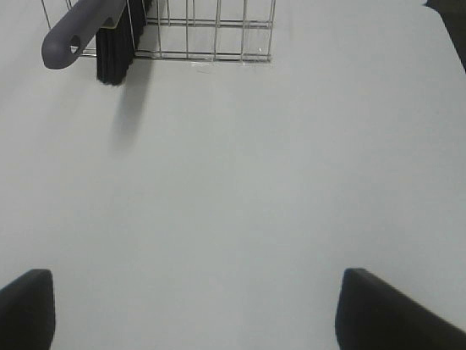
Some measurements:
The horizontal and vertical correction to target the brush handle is 105 millimeters left and 67 millimeters up.
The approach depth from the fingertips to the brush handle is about 318 millimeters.
